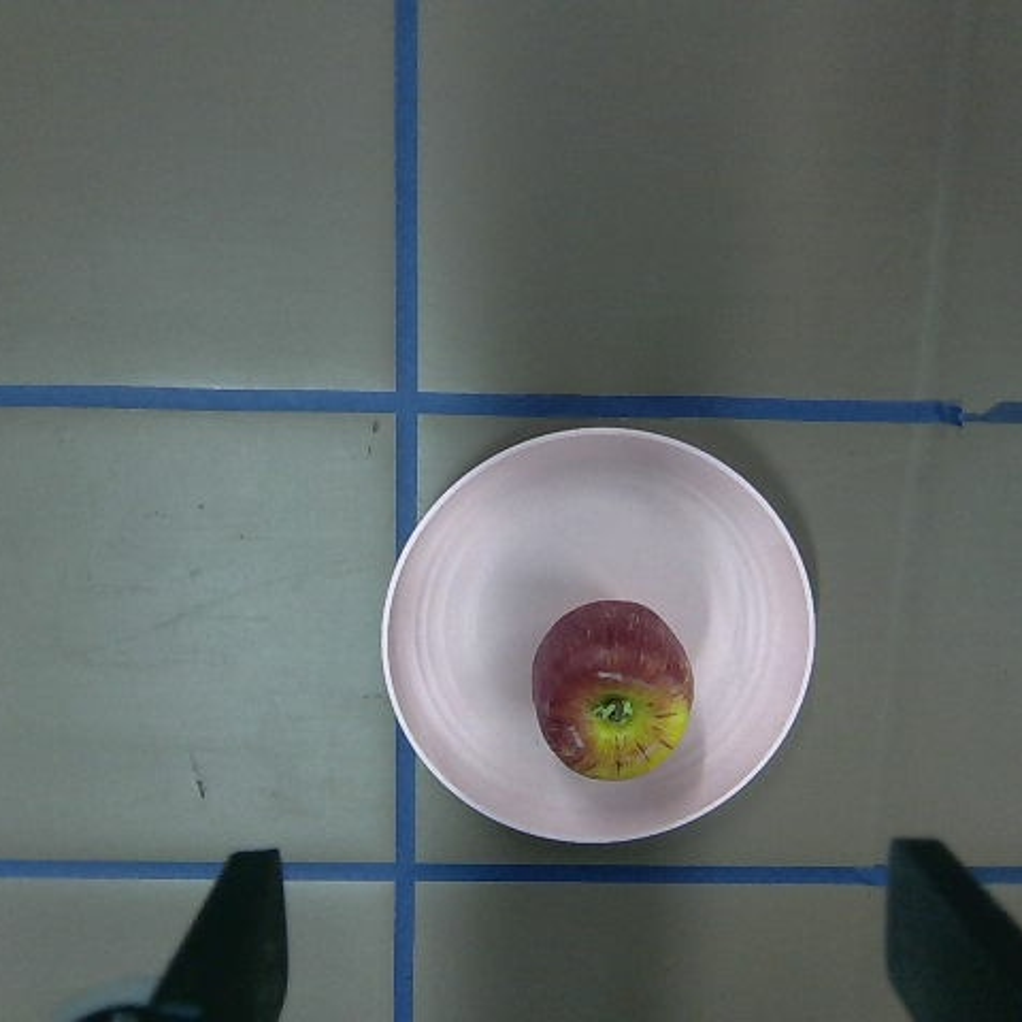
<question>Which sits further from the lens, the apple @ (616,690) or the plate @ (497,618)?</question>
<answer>plate</answer>
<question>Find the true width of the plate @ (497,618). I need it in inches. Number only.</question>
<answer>7.9</answer>
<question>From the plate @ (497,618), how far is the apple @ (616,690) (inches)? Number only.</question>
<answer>3.3</answer>
